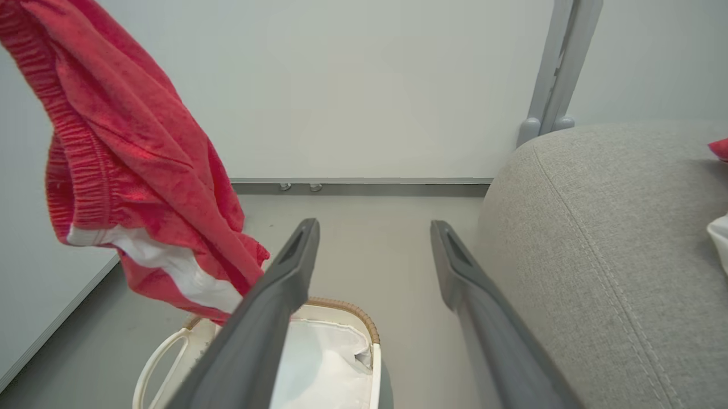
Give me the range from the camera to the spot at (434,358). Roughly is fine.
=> 51 centimetres
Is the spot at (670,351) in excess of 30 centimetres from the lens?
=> nope
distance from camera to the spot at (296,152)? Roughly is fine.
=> 78 centimetres
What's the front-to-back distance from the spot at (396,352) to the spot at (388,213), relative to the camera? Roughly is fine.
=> 29 centimetres
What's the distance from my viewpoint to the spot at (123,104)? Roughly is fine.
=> 15 centimetres
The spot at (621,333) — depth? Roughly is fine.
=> 18 centimetres
